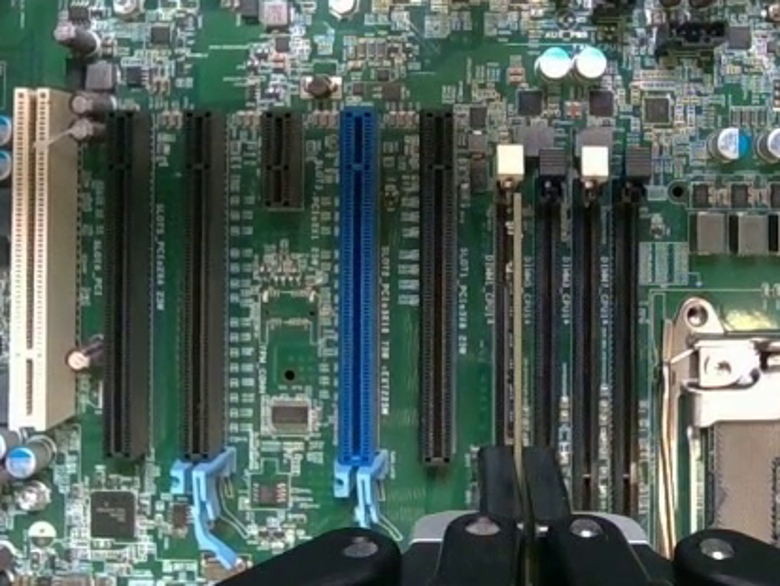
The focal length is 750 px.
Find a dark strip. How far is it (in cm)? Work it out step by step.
Position in the image: (131, 148)
Edges: (126, 458), (129, 112)
Size in the image = √((129 − 126)² + (458 − 112)²) = 346 px
True size ≈ 9.0 cm
Depth = focal length × true size ÷ size in the image = 750 × 9.0 ÷ 346 = 19.5 cm
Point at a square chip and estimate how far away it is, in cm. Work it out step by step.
Position in the image: (114, 507)
Edges: (112, 492), (112, 539)
Size in the image = 539 − 492 = 47 px
True size ≈ 1.3 cm
Depth = focal length × true size ÷ size in the image = 750 × 1.3 ÷ 47 = 20.7 cm
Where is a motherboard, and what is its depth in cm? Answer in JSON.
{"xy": [323, 227], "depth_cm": 20.0}
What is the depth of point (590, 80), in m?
0.193
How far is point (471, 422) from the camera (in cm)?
19.8
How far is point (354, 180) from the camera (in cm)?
19.2
